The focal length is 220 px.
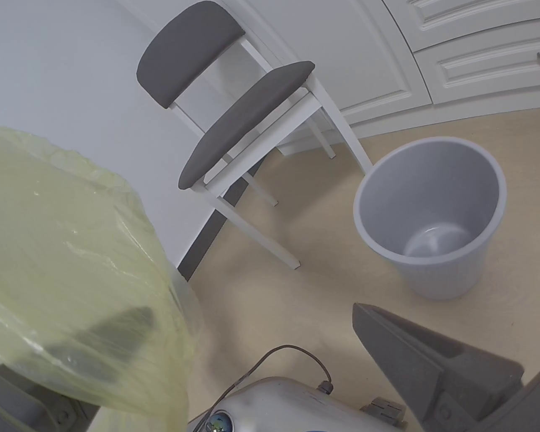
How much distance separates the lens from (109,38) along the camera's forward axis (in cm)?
70.9

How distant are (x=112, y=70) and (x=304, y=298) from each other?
1299 mm

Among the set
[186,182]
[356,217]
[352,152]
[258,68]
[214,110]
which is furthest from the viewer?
[214,110]

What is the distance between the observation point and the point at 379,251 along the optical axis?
283 mm

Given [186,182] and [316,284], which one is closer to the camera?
[186,182]

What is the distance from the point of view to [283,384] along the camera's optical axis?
0.26 m

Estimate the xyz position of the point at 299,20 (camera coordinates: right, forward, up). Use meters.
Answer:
(0.101, 0.500, 0.577)

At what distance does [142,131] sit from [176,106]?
37.8cm

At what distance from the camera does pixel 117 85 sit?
31.29 inches

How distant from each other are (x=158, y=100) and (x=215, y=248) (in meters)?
0.76

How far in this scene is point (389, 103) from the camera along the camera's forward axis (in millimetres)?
620

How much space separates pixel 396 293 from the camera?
1.441 ft

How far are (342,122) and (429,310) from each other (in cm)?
43.2

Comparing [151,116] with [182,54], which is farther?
[151,116]

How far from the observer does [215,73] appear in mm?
833

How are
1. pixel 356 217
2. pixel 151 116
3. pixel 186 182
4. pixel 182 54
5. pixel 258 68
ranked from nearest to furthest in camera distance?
1. pixel 356 217
2. pixel 186 182
3. pixel 182 54
4. pixel 258 68
5. pixel 151 116

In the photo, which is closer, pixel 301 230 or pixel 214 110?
pixel 301 230

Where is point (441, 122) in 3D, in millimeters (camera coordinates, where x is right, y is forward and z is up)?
(573, 579, 296)

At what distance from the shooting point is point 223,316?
76.3 cm

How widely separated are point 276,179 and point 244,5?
2.551 ft

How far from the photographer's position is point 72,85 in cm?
65.0

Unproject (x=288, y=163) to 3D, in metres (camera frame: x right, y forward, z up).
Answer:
(0.100, 1.131, 0.277)

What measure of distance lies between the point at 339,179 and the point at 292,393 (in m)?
0.70
